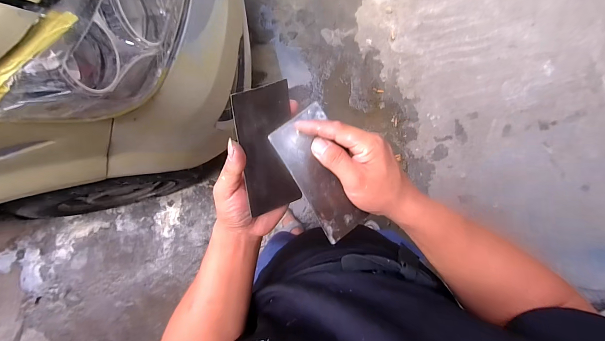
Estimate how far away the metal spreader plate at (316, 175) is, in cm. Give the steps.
Edge pixels: (292, 117), (357, 225)
Actual size ≈ 13.3 cm
Size in pixels = √((357 - 292)² + (225 - 117)²) = 126 px
Focal length ≈ 280 px
Depth = focal length × actual size / size in pixels = 280 × 13.3 / 126 = 29.6 cm
